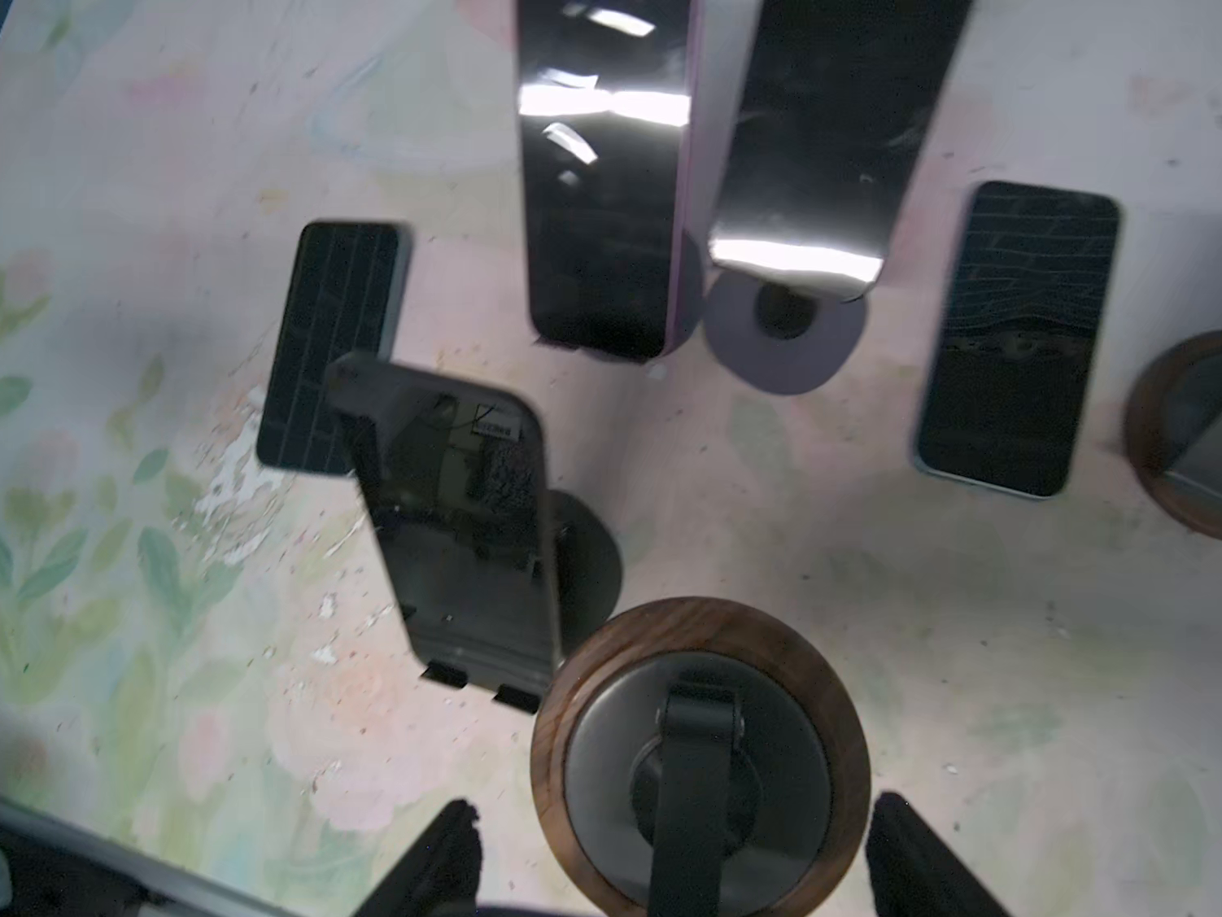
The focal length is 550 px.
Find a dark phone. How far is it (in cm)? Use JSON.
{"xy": [602, 63], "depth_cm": 21.3}
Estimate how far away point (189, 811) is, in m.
0.31
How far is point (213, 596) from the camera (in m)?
0.32
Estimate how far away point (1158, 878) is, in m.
0.24
